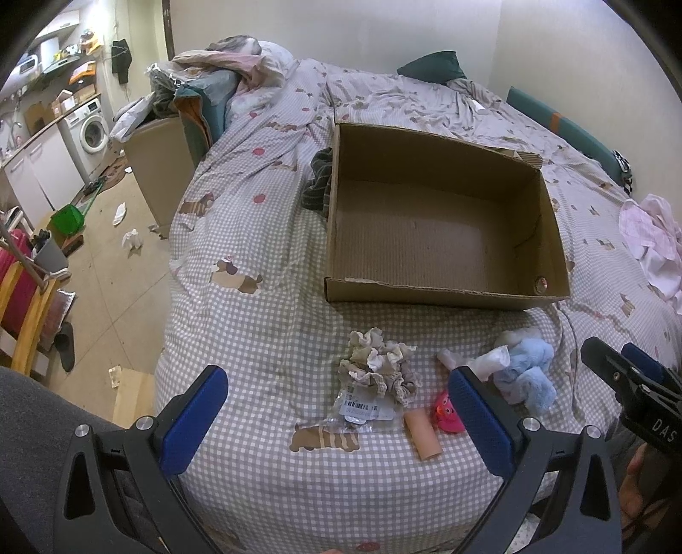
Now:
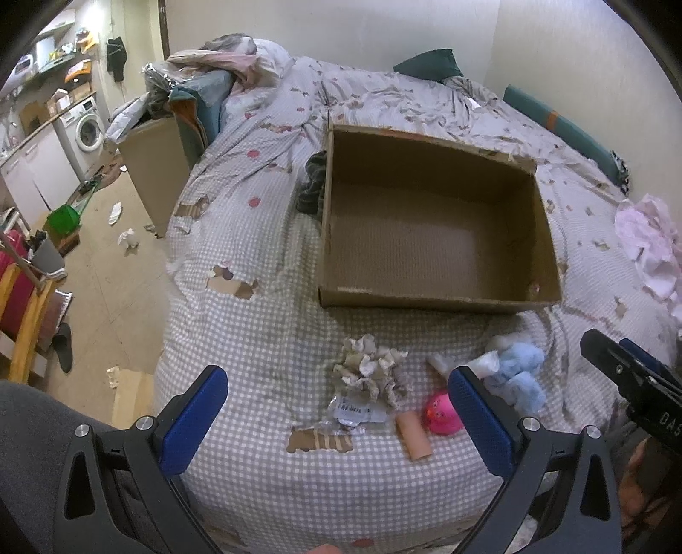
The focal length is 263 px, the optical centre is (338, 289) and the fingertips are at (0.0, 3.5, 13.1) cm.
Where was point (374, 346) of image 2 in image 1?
[381, 340]
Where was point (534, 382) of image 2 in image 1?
[545, 378]
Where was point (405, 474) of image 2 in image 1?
[414, 475]
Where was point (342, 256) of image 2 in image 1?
[348, 250]
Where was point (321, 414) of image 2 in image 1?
[326, 411]
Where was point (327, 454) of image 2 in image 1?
[333, 453]
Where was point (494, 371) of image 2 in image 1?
[504, 366]
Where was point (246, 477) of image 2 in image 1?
[247, 477]
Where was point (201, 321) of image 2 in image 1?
[204, 315]
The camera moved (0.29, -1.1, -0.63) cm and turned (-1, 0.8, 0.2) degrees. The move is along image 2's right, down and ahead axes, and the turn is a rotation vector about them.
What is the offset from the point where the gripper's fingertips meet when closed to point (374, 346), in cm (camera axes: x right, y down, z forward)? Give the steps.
Same point in image 1: (381, 340)
Lens distortion: small
With the camera's turn undone = (381, 340) rotated by (1, -0.8, -0.2) degrees = (377, 335)
Parallax in y = 335 − 346 = -11 px
Pixels from centre = 335 − 289 = 46 px
Depth = (focal length × move down − pixels from centre × move ahead) ÷ parallax = (263 × (-1.1) − 46 × (-0.63)) ÷ (-11) = (-289.3 − (-28.98)) ÷ (-11) = -260.32 ÷ (-11) = 23.7 cm
Right of the camera = (x − centre x) × depth ÷ focal length = (374 − 338) × 23.7 ÷ 263 = 3.2 cm
Down from the camera = (y − centre y) × depth ÷ focal length = (346 − 289) × 23.7 ÷ 263 = 5.1 cm
Offset = (right, down, depth) − fingertips = (3.2, 5.1, 23.7) − (0.0, 3.5, 13.1) = (3.2, 1.6, 10.6) cm
Would closing now pinch that exact spot? no
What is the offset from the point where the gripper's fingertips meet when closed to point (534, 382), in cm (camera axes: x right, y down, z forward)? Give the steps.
Same point in image 1: (545, 378)
Lens distortion: too large to triangulate
Estimated depth ≈ 19.2 cm
Right of the camera ≈ 19.2 cm
Down from the camera ≈ 9.1 cm
Offset = (right, down, depth) − fingertips = (19.2, 9.1, 19.2) − (0.0, 3.5, 13.1) = (19.2, 5.6, 6.1) cm
Would closing now pinch that exact spot? no
